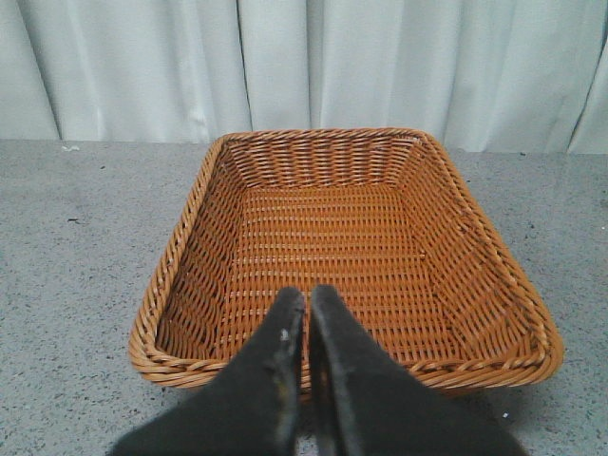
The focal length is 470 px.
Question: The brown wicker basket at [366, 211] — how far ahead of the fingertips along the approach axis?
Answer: Roughly 34.9 cm.

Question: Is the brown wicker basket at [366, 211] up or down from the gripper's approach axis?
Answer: Down.

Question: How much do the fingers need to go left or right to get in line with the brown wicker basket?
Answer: 6.8 cm to the right.

